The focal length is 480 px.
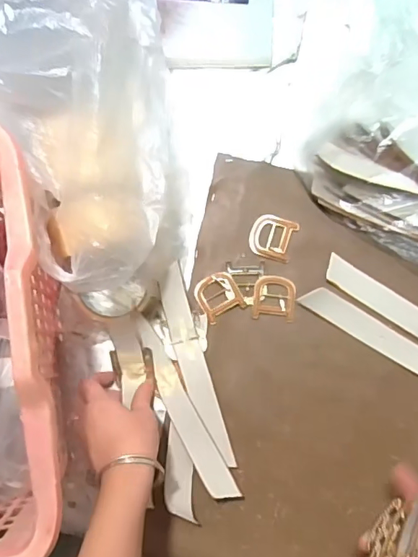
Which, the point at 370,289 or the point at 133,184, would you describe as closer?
the point at 133,184

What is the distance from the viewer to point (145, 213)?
0.465m

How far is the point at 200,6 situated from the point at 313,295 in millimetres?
375

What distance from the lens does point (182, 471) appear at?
525 mm

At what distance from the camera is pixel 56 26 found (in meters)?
0.407

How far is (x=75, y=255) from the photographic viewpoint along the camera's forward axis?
1.448 feet

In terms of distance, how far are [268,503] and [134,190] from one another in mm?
361

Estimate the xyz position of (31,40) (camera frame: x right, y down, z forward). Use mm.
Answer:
(-150, -202, 413)

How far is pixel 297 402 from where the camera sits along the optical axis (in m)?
0.538

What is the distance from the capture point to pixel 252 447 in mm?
532

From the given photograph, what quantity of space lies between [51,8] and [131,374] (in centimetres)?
36.1

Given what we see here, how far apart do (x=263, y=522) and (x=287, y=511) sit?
29mm

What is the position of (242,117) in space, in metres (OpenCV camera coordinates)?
(0.041, -0.192, 0.585)

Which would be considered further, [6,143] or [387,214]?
[387,214]

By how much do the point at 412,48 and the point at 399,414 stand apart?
1.202 feet

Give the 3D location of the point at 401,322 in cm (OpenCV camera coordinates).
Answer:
(21.2, 4.8, 53.9)

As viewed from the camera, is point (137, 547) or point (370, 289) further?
point (370, 289)

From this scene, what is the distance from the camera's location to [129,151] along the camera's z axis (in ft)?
1.518

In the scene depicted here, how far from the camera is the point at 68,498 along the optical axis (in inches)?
20.98

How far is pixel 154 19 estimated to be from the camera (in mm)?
484

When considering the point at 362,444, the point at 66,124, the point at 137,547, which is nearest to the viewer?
the point at 137,547

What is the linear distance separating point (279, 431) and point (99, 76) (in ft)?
1.310

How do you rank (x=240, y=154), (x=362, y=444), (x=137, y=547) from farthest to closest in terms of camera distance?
1. (x=240, y=154)
2. (x=362, y=444)
3. (x=137, y=547)
